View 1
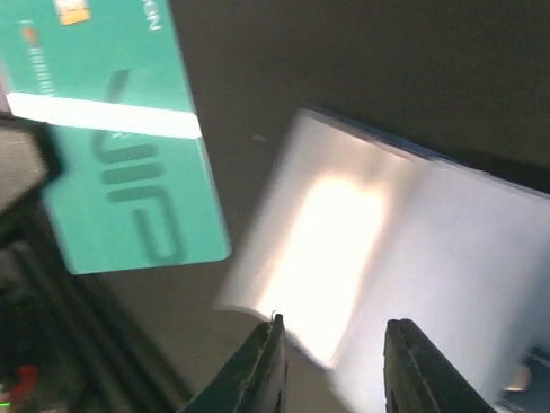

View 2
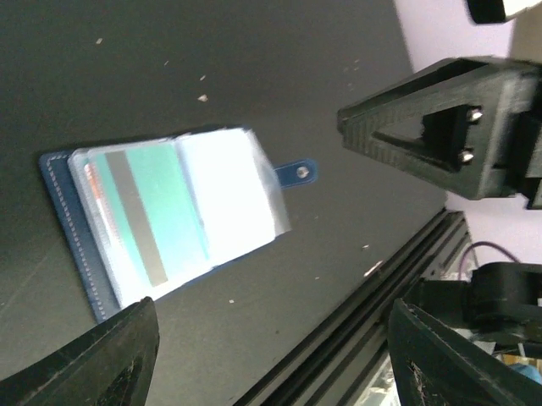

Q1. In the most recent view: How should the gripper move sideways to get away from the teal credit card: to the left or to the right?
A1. Right

